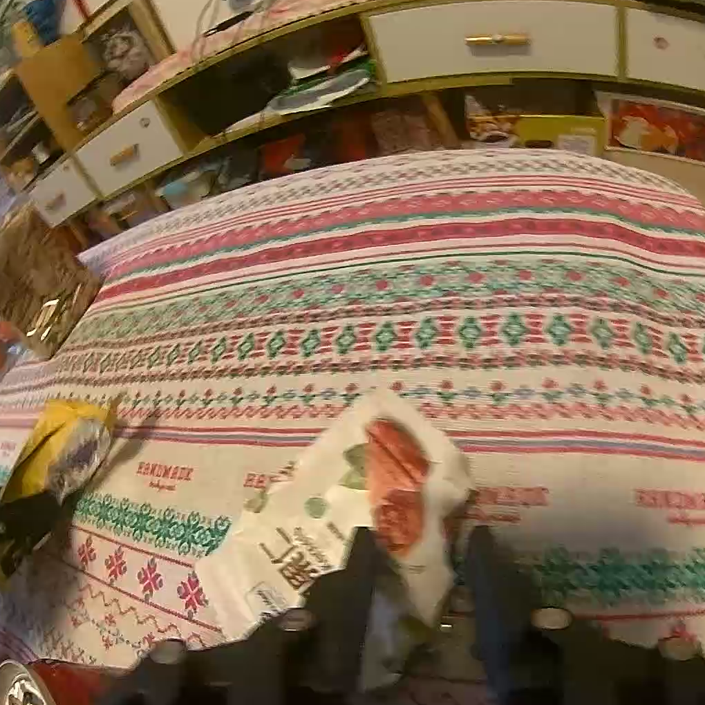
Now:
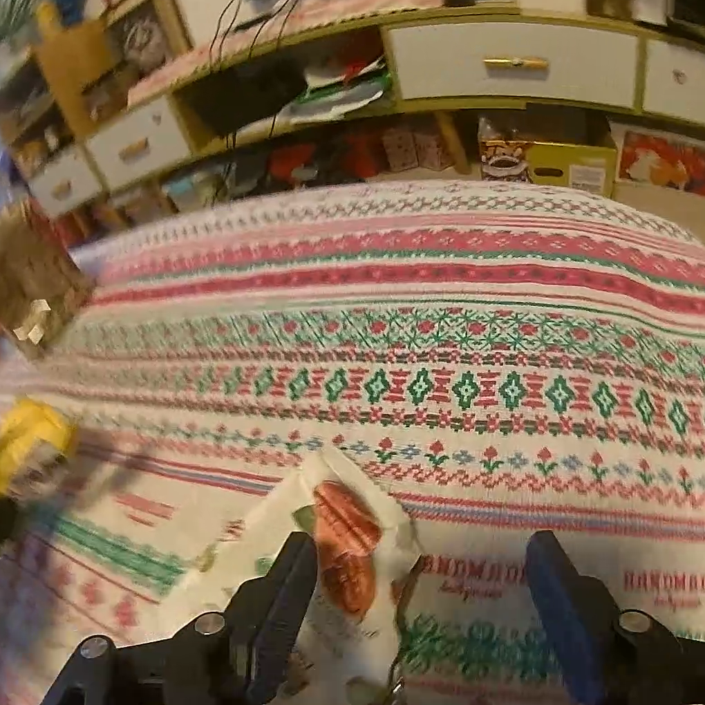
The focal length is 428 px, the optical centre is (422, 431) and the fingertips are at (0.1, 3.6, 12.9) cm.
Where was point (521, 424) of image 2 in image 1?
[525, 358]
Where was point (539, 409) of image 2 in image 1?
[541, 344]
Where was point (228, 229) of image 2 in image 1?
[229, 213]
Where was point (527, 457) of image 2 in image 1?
[533, 388]
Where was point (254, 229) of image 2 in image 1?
[255, 211]
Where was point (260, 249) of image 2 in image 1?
[263, 227]
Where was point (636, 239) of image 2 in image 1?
[623, 191]
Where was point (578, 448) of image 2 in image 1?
[580, 377]
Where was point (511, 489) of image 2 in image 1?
[521, 418]
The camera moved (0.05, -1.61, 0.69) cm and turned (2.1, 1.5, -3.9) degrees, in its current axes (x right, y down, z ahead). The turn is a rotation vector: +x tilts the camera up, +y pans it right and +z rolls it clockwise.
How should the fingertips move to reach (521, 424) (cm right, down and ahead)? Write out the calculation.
Same point in image 1: (525, 358)
Lens distortion: small
Without the rotation = (525, 358) rotated by (-2.1, -1.5, 3.9) degrees = (517, 381)
Shift in y = 381 − 424 = -43 px
Pixels from centre = 381 − 431 = -50 px
Depth = (focal length × move down − pixels from centre × move ahead) ÷ shift = (428 × (-1.61) − (-50) × 0.69) ÷ (-43) = (-689.08 − (-34.5)) ÷ (-43) = -654.58 ÷ (-43) = 15.2 cm
Right of the camera = (x − centre x) × depth ÷ focal length = (521 − 422) × 15.2 ÷ 428 = 3.5 cm
Down from the camera = (y − centre y) × depth ÷ focal length = (424 − 431) × 15.2 ÷ 428 = -0.2 cm
Offset = (right, down, depth) − fingertips = (3.5, -0.2, 15.2) − (0.1, 3.6, 12.9) = (3.4, -3.8, 2.3) cm
Between the fingers? no
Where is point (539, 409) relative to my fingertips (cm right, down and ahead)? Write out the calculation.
Same point in image 1: (541, 344)
Lens distortion: too large to triangulate
Depth ≈ 15.1 cm
Right of the camera = (x − centre x) × depth ÷ focal length = (539 − 422) × 15.1 ÷ 428 = 4.1 cm
Down from the camera = (y − centre y) × depth ÷ focal length = (409 − 431) × 15.1 ÷ 428 = -0.8 cm
Offset = (right, down, depth) − fingertips = (4.1, -0.8, 15.1) − (0.1, 3.6, 12.9) = (4.0, -4.4, 2.2) cm
Between the fingers? no
